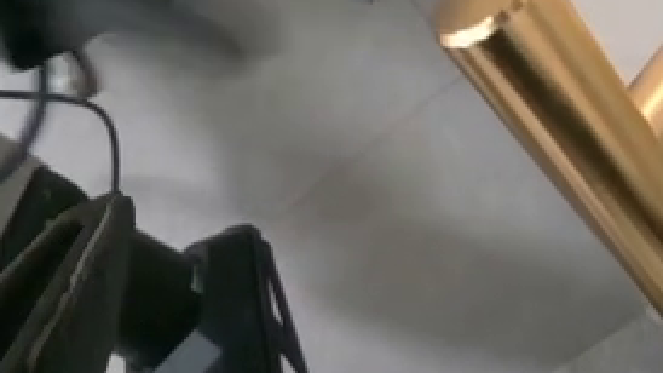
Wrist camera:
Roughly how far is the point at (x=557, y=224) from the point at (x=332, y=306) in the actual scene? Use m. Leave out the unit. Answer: 0.25
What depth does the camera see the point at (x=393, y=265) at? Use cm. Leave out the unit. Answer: 80
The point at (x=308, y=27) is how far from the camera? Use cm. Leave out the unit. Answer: 64
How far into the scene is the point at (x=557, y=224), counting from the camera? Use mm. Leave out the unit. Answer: 778
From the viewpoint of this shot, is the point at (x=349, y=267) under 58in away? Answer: yep
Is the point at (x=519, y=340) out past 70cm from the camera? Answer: yep
